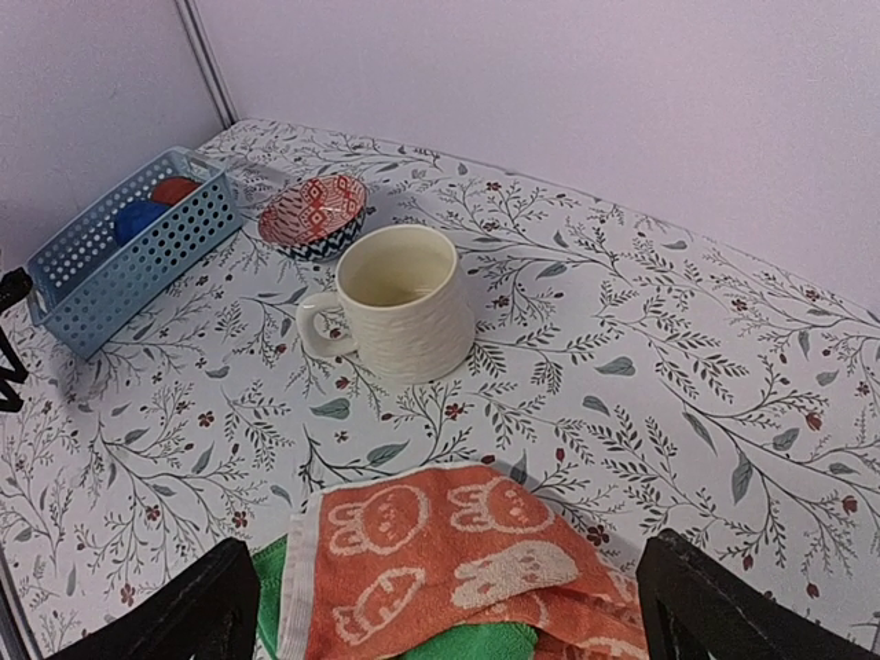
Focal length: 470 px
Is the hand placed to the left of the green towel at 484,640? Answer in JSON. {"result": true}
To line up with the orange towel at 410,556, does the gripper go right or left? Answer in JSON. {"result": "left"}
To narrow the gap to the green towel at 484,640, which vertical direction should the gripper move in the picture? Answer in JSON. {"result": "down"}
